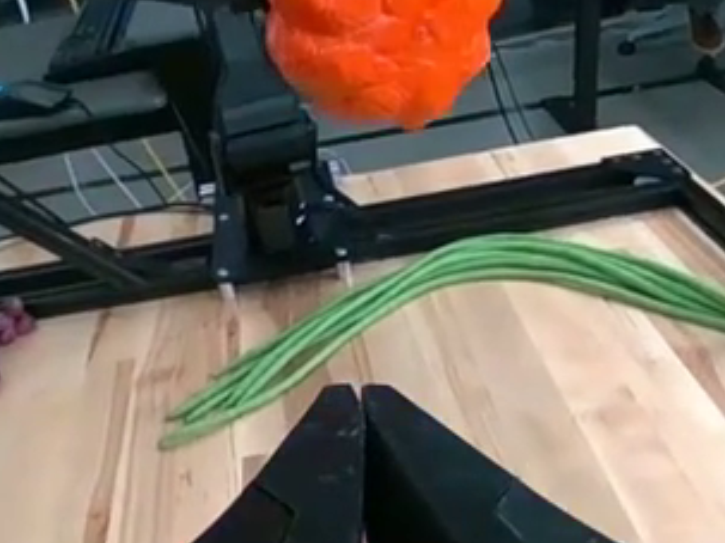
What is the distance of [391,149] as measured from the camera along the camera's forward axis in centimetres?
303.8

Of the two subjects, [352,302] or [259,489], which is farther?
[352,302]

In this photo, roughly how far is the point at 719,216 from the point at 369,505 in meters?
0.669

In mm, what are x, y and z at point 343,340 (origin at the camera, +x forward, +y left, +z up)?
(613, 17, -55)

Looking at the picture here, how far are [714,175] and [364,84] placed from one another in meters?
2.598

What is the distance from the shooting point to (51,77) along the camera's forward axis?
106.7cm

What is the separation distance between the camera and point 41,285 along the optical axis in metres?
0.719

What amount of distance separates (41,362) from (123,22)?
746 millimetres

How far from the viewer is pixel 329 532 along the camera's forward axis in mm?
64

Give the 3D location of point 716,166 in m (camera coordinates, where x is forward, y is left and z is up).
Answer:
(2.605, -1.134, 0.339)

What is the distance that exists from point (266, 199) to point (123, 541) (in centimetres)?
32.3

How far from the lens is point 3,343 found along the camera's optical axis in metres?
0.653

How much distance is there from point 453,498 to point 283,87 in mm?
596

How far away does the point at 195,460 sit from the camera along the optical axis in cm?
52.0

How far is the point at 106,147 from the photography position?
40.01 inches

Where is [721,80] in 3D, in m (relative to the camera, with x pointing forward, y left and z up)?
(3.197, -1.409, 0.757)

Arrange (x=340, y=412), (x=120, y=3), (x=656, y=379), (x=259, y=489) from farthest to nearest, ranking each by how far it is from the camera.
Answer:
(x=120, y=3) > (x=656, y=379) > (x=340, y=412) > (x=259, y=489)

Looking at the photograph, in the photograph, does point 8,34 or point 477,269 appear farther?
point 8,34

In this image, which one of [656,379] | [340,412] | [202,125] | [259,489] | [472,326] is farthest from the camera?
[202,125]

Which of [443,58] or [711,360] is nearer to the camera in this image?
[443,58]

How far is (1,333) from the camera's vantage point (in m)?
0.647

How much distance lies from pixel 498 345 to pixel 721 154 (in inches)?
93.58

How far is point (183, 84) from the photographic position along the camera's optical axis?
985 mm
